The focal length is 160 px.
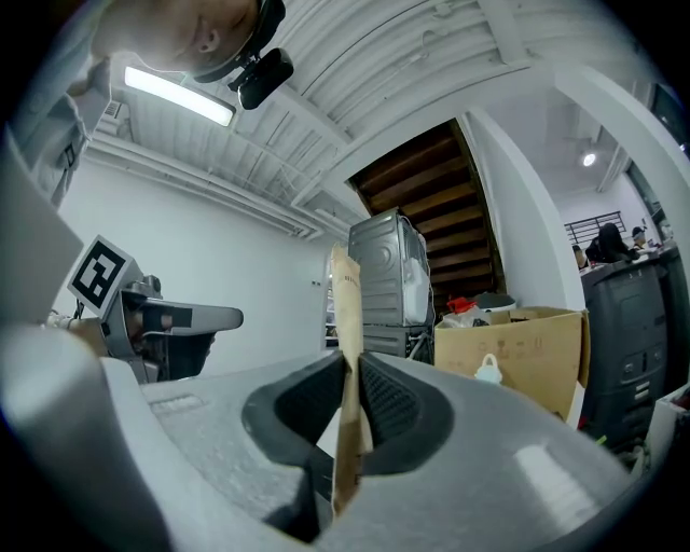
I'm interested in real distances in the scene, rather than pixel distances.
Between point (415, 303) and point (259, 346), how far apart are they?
84.00 inches

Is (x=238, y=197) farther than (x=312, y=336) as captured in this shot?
No

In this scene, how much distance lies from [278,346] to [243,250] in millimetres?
1498

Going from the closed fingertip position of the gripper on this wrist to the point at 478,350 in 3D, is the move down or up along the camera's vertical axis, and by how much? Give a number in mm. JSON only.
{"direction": "down", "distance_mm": 206}

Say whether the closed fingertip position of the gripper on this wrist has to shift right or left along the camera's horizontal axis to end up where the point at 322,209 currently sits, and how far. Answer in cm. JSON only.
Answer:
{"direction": "left", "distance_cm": 35.0}

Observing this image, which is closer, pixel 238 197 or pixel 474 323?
pixel 474 323

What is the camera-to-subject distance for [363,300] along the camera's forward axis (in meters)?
1.153

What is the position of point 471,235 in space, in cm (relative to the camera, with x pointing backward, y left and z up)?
(-166.9, -148.4, 44.4)

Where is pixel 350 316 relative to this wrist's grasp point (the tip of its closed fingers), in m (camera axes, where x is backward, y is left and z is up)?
(-0.007, -0.009, 0.022)

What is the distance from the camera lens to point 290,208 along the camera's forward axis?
2437mm

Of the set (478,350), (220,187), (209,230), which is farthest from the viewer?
(209,230)

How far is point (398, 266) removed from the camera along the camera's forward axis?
3.408 ft

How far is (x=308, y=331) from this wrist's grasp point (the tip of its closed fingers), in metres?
2.754

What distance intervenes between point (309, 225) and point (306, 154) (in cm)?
103.8

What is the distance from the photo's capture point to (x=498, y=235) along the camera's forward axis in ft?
5.605

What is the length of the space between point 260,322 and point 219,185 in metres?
1.895

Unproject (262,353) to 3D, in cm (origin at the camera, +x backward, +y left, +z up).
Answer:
(-201.1, 121.2, -114.1)

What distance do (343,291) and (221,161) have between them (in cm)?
262.0

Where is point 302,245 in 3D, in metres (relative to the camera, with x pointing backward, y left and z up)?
(-2.823, 0.819, 0.484)

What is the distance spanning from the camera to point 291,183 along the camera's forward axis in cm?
202.1

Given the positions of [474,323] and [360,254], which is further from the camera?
[360,254]

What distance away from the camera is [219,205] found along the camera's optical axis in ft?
6.192

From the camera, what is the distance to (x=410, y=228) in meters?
1.242

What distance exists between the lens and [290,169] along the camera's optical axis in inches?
70.91

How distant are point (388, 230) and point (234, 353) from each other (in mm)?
2323

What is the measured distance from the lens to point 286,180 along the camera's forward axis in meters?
1.984

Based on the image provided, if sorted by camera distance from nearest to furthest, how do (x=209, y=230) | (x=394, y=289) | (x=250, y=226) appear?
1. (x=394, y=289)
2. (x=209, y=230)
3. (x=250, y=226)
